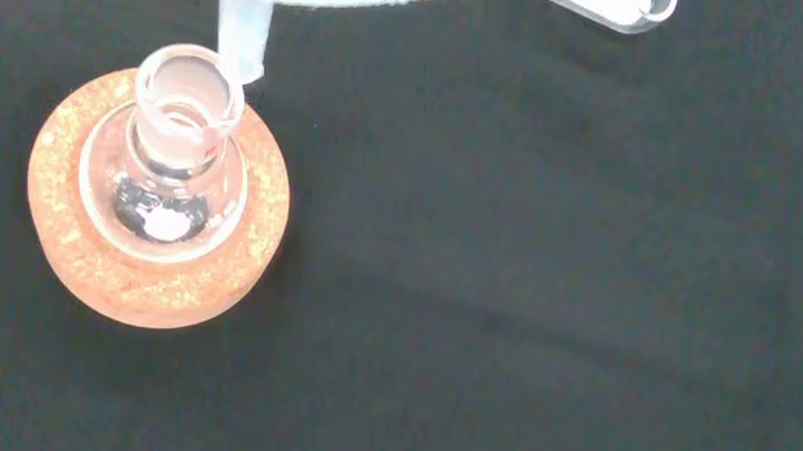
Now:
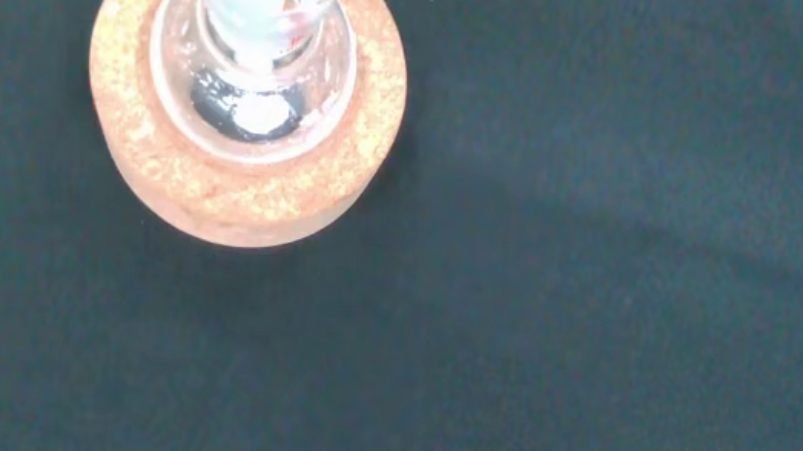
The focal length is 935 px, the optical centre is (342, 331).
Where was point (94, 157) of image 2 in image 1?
[29, 253]
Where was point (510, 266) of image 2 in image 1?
[379, 344]
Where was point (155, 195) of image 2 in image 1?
[81, 288]
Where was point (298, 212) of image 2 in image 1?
[199, 302]
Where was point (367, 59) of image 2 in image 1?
[257, 179]
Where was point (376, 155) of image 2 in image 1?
[264, 256]
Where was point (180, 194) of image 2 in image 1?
[101, 287]
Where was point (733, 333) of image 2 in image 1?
[561, 399]
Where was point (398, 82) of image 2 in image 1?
[282, 197]
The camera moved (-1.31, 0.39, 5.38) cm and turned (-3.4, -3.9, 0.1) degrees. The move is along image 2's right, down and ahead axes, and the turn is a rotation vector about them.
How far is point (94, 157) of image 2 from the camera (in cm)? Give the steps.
In image 1: (29, 253)
Lens distortion: small
With the camera's turn undone = (29, 253) rotated by (3.4, 3.9, -0.1) degrees = (96, 199)
Shift in y = 199 − 157 = 42 px
Pixels from centre = 199 − 331 = -132 px
Depth = (focal length × move down − pixels from centre × move ahead) / shift = (935 × 0.39 − (-132) × 5.38) / 42 = (364.65 − (-710.16)) / 42 = 1074.81 / 42 = 25.6 cm
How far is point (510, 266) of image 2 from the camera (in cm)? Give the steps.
In image 1: (379, 344)
Lens distortion: small
With the camera's turn undone = (379, 344) rotated by (3.4, 3.9, -0.1) degrees = (443, 288)
Shift in x = 443 − 510 = -67 px
Pixels from centre = 443 − 342 = 101 px
Depth = (focal length × move right − pixels from centre × move ahead) / shift = (935 × (-1.31) − 101 × 5.38) / (-67) = (-1224.85 − 543.38) / (-67) = -1768.23 / (-67) = 26.4 cm
